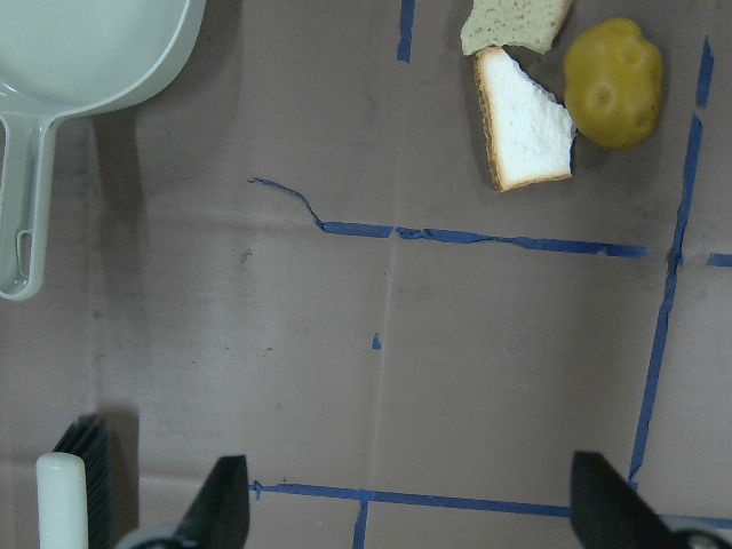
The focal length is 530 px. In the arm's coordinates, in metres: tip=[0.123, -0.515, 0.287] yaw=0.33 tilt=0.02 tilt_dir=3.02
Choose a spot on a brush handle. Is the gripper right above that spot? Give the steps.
Brush handle: pixel (60, 471)
Spot straight below the gripper: (389, 306)
Error right in the image ~ -0.263 m
Error up in the image ~ -0.118 m
Image right, in the arm's axes = (cos(yaw), sin(yaw)) = (cos(0.33), sin(0.33)) = (0.946, 0.324)
Image up, in the arm's axes = (-sin(yaw), cos(yaw)) = (-0.324, 0.946)
Move = error right * image right + error up * image up = -0.263 * (0.946, 0.324) + (-0.118) * (-0.324, 0.946) = (-0.211, -0.197) m
Goal = tip + move = (0.123, -0.515) + (-0.211, -0.197) = (-0.088, -0.712) m
Distance to move = sqrt((-0.211)**2 + (-0.197)**2) = 0.289 m
Lined up (within 0.02 m)? 0.289 >= 0.02, so no
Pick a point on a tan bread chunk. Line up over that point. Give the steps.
Tan bread chunk: pixel (530, 23)
Spot straight below the gripper: (389, 306)
Error right in the image ~ 0.112 m
Error up in the image ~ 0.219 m
Image right, in the arm's axes = (cos(yaw), sin(yaw)) = (cos(0.33), sin(0.33)) = (0.946, 0.324)
Image up, in the arm's axes = (-sin(yaw), cos(yaw)) = (-0.324, 0.946)
Move = error right * image right + error up * image up = 0.112 * (0.946, 0.324) + 0.219 * (-0.324, 0.946) = (0.035, 0.243) m
Goal = tip + move = (0.123, -0.515) + (0.035, 0.243) = (0.158, -0.272) m
Distance to move = sqrt(0.035**2 + 0.243**2) = 0.246 m
Lined up to begin with (within 0.02 m)? 0.246 >= 0.02, so no
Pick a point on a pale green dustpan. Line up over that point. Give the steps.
Pale green dustpan: pixel (77, 57)
Spot straight below the gripper: (389, 306)
Error right in the image ~ -0.243 m
Error up in the image ~ 0.209 m
Image right, in the arm's axes = (cos(yaw), sin(yaw)) = (cos(0.33), sin(0.33)) = (0.946, 0.324)
Image up, in the arm's axes = (-sin(yaw), cos(yaw)) = (-0.324, 0.946)
Move = error right * image right + error up * image up = -0.243 * (0.946, 0.324) + 0.209 * (-0.324, 0.946) = (-0.298, 0.119) m
Goal = tip + move = (0.123, -0.515) + (-0.298, 0.119) = (-0.175, -0.396) m
Distance to move = sqrt((-0.298)**2 + 0.119**2) = 0.321 m
Lined up to begin with (within 0.02 m)? 0.321 >= 0.02, so no
